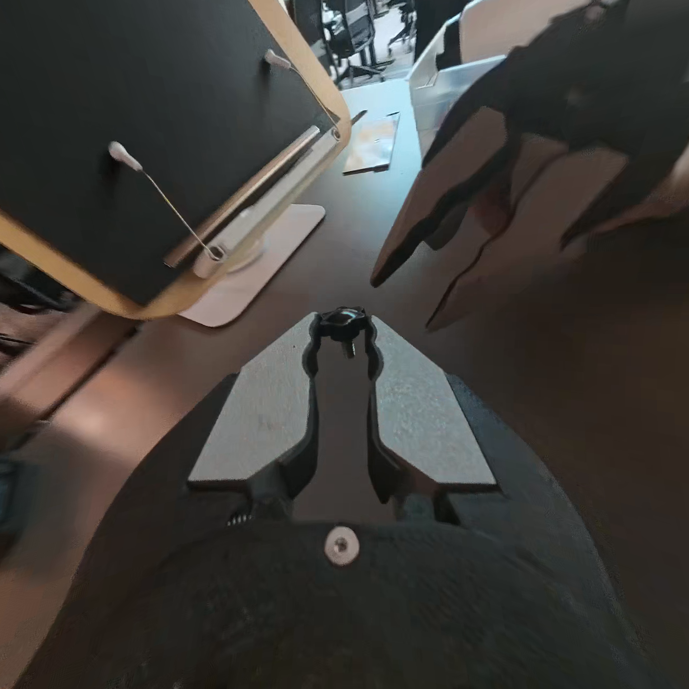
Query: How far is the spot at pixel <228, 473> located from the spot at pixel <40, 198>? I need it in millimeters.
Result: 232 mm.
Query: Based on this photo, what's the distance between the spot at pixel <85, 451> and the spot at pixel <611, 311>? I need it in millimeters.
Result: 450 mm.
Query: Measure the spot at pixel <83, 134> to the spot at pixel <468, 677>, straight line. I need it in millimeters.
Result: 307 mm.
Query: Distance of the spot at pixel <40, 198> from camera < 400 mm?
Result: Yep.
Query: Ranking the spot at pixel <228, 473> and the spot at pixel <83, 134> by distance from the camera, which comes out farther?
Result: The spot at pixel <83, 134>.
